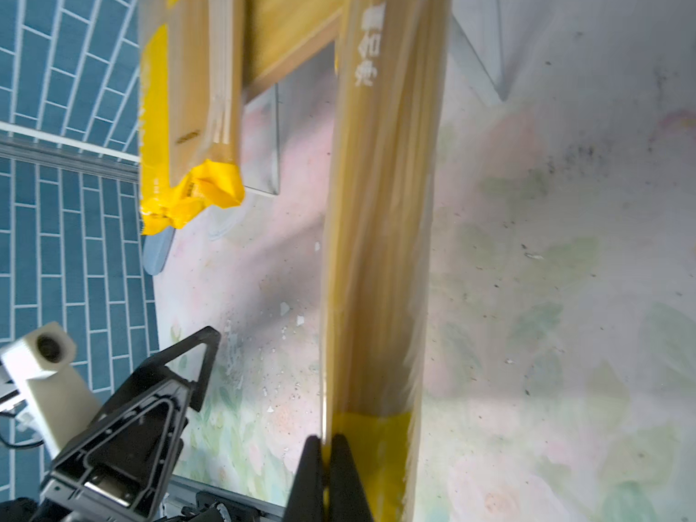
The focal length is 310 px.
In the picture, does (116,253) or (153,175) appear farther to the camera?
(116,253)

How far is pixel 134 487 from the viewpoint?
163 mm

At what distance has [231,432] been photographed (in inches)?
19.70

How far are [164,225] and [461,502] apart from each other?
1.162ft

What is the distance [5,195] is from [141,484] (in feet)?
2.66

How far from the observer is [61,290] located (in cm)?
64.1

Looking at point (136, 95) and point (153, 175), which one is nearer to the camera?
point (153, 175)

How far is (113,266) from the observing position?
0.74 metres

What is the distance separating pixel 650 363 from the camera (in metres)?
0.21

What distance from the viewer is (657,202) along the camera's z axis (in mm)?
216

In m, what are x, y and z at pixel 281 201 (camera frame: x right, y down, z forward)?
(-0.097, -0.078, 0.442)

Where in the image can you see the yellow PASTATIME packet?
(379, 272)

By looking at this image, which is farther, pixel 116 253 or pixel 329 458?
pixel 116 253

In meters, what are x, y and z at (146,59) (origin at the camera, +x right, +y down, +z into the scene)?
(-0.184, -0.171, 0.273)

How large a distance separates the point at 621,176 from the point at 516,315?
11.1 centimetres

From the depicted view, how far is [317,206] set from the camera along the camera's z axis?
15.65 inches

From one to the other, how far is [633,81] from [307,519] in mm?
302

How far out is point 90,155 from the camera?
0.75 metres
